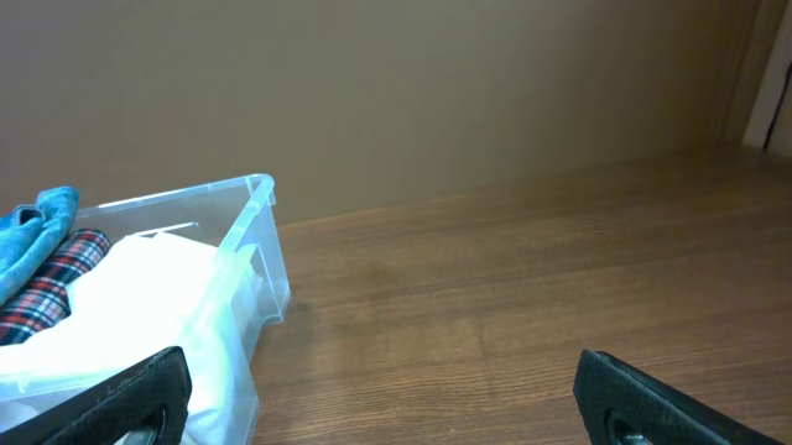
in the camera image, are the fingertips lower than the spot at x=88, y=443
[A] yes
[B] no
B
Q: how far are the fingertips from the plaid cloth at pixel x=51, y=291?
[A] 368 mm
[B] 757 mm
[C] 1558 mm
A
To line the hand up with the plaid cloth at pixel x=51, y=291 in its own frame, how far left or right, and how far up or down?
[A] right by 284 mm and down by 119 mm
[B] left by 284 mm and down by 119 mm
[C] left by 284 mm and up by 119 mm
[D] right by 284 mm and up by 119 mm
B
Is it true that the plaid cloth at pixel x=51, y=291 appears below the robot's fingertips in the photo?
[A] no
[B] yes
A
